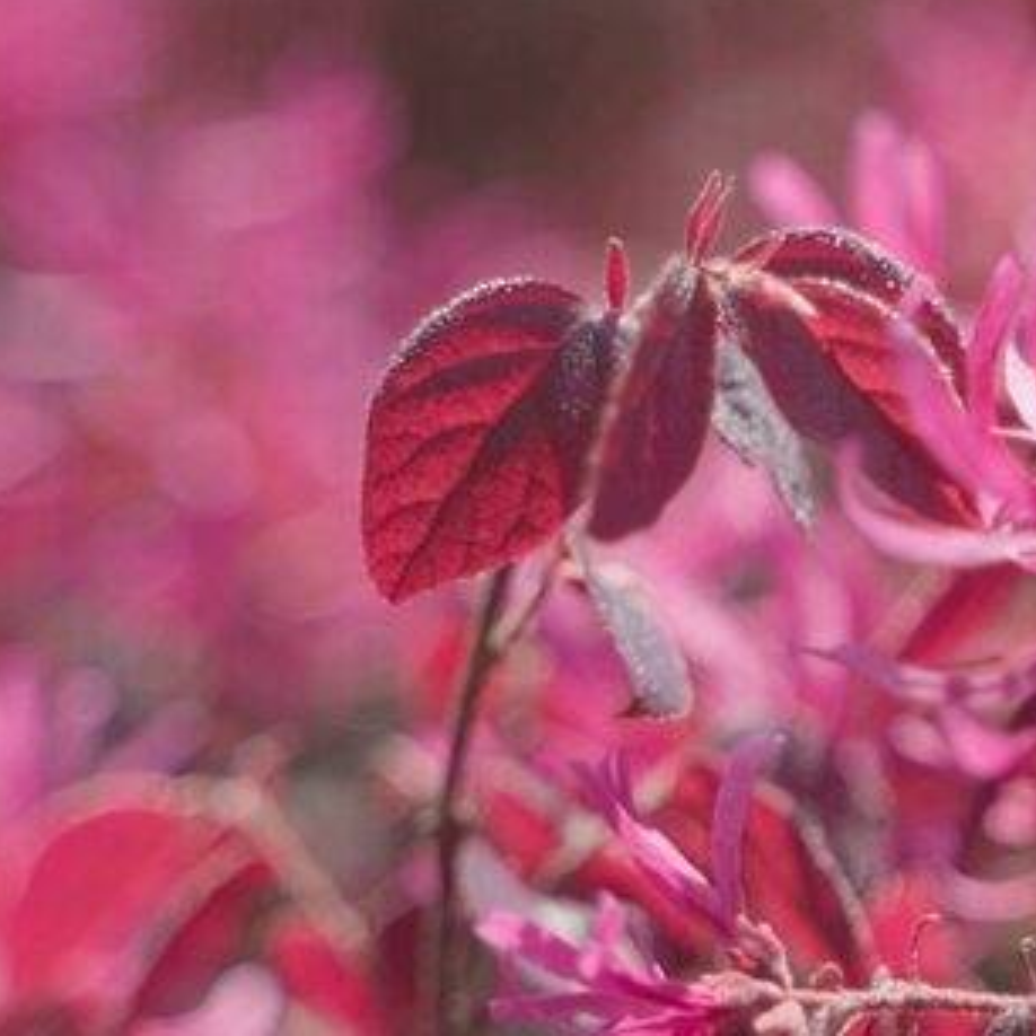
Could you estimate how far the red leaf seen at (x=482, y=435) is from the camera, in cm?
40.5 cm
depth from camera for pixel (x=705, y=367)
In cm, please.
40.0 cm
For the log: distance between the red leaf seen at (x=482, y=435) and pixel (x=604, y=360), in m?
0.011 m
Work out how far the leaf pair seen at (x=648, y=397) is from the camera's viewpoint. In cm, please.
39.5 cm
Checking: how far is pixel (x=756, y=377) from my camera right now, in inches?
16.0 in
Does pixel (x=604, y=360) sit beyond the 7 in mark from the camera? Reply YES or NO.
YES
